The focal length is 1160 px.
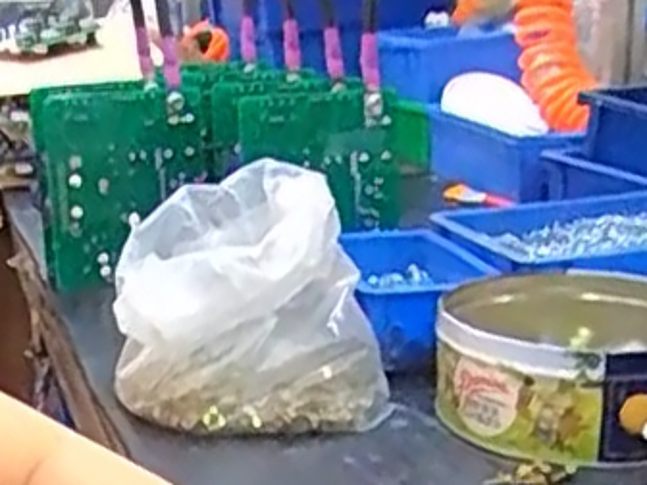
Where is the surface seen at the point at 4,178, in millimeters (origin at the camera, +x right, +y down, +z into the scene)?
(-366, -75, 1324)

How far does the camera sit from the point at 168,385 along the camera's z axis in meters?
0.635

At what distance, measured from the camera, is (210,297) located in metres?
0.625

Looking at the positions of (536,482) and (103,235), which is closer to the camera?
(536,482)

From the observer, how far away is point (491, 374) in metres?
0.600

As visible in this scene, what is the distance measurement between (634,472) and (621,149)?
19.12 inches

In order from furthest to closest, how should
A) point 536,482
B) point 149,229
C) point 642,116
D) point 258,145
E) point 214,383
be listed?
point 642,116 → point 258,145 → point 149,229 → point 214,383 → point 536,482

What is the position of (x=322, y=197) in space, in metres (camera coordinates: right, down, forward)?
(-0.001, -0.026, 0.676)

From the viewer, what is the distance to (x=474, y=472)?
584 mm

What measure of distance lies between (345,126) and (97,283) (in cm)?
23.2

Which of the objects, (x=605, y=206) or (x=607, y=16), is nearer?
(x=605, y=206)

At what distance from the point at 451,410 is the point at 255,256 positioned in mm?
135

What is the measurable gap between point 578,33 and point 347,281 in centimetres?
71.3

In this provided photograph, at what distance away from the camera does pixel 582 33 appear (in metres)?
1.277

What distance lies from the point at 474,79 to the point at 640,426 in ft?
2.600

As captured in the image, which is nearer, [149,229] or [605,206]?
[149,229]

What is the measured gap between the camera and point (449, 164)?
50.57 inches

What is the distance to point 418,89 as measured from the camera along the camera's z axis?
1356 millimetres

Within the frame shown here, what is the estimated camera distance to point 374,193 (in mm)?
894

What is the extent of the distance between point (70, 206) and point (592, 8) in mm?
640

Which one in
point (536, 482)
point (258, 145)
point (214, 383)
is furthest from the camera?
point (258, 145)

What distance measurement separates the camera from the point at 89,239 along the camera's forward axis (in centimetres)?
91.0

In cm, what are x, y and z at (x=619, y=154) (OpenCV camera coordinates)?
(24.7, -7.3, 100.3)
